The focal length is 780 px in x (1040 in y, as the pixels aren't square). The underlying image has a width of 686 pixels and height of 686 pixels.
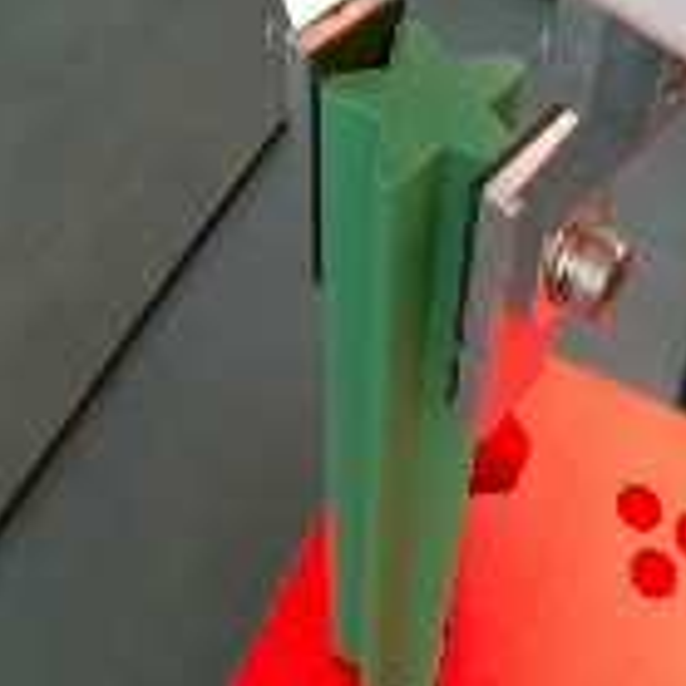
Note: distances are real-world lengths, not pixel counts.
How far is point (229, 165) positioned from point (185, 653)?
0.730 ft

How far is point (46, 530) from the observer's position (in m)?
0.335

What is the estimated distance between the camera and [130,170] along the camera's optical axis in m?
0.405

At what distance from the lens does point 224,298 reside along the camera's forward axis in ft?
1.328

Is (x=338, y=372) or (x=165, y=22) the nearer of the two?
(x=338, y=372)

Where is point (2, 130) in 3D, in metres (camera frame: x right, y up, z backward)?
(-0.155, 0.072, -0.365)

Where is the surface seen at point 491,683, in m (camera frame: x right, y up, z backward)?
(0.046, -0.080, -0.233)

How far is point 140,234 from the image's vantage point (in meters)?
0.403

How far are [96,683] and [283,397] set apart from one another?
0.418ft

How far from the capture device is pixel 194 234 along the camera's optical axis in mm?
423

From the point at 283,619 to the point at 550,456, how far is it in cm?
10.6

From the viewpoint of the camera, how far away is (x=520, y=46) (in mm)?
510

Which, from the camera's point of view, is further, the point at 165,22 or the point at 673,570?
the point at 165,22

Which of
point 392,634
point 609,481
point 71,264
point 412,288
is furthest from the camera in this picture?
point 71,264

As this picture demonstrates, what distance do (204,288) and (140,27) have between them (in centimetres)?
10.8

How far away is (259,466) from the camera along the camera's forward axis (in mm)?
345

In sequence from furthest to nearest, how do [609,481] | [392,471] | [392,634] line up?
1. [609,481]
2. [392,634]
3. [392,471]

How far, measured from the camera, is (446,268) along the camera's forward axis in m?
0.134

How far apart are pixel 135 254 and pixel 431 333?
0.929 ft

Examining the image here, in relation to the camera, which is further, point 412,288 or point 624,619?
point 624,619

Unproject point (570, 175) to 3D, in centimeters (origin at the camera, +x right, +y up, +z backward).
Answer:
(3.3, 1.8, -11.3)

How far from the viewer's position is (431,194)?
12.7 cm
